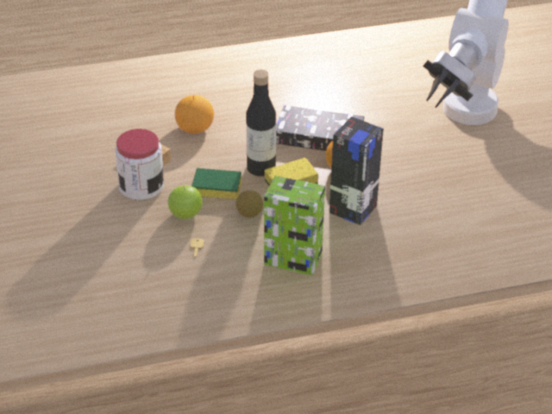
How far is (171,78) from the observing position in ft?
8.418

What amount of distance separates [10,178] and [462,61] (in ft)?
3.047

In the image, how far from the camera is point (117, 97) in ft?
8.231

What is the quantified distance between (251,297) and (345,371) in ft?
3.108

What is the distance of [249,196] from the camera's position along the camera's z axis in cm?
217.8

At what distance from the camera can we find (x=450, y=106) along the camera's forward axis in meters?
2.439

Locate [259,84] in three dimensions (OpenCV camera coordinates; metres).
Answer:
(-0.032, -0.236, 2.175)

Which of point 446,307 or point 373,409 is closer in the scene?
point 446,307

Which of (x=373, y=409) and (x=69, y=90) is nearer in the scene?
(x=69, y=90)

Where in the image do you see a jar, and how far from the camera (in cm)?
[139,164], 218.2 cm

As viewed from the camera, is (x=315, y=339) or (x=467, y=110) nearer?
(x=467, y=110)

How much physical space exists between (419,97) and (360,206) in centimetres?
45.9

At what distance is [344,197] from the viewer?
217.4 centimetres

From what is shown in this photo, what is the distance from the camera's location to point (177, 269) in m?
2.100

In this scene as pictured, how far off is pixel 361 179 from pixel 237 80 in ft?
1.829

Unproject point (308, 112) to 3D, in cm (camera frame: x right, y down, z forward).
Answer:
(6.9, -20.1, 241.4)

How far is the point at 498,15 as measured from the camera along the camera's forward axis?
2.250 metres

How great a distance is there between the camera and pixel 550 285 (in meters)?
2.095
